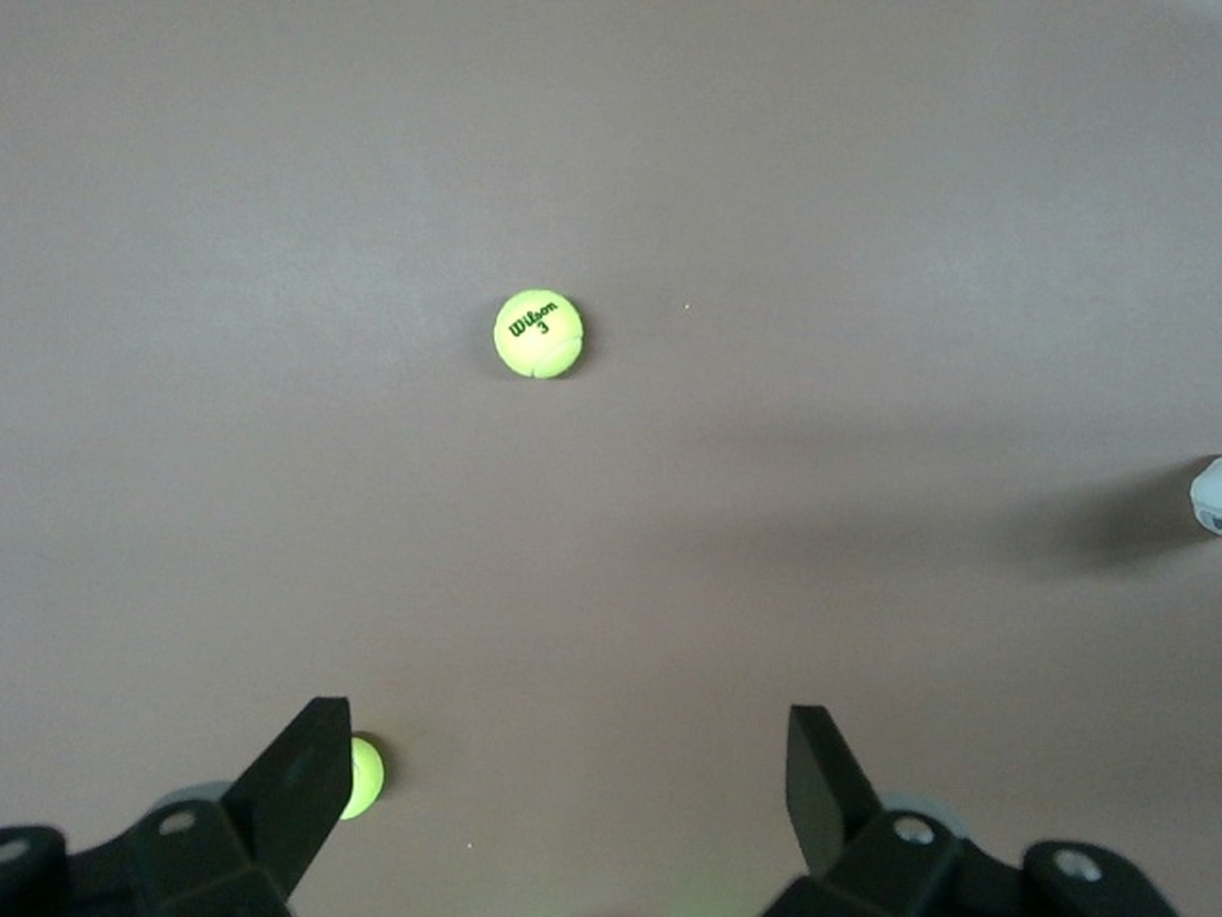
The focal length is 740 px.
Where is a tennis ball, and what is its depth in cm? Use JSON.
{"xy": [537, 335], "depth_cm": 55.6}
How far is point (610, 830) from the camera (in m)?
0.686
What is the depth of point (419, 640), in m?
0.655
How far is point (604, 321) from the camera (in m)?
0.615
